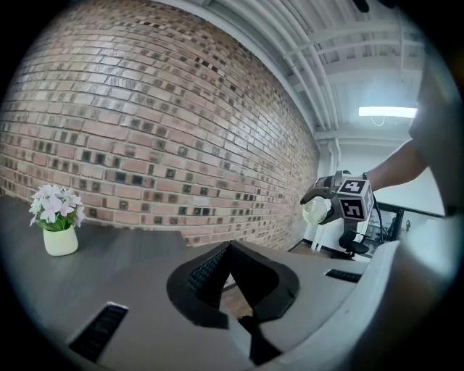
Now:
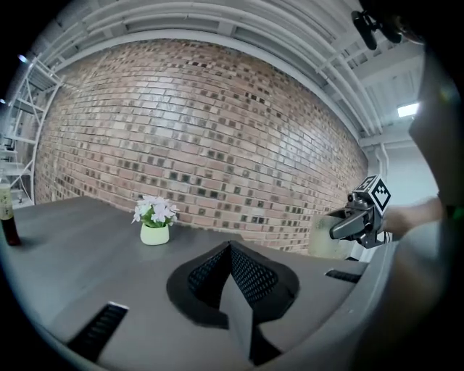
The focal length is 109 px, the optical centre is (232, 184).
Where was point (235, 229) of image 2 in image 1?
[172, 225]
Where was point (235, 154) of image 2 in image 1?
[168, 125]
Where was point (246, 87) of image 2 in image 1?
[199, 52]
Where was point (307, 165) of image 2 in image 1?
[260, 148]
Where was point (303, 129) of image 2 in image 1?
[259, 109]
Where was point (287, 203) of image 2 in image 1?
[237, 189]
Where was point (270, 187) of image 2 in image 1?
[216, 170]
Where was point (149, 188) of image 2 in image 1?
[61, 175]
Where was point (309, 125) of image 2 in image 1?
[266, 107]
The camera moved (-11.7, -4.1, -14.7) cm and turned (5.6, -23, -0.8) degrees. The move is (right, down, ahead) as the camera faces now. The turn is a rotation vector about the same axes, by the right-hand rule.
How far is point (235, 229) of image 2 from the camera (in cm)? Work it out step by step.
Match in image 1: (172, 225)
Lens distortion: too large to triangulate
Depth: about 72.7 cm
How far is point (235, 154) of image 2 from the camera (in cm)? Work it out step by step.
Match in image 1: (168, 125)
Lens distortion: too large to triangulate
Depth: about 70.0 cm
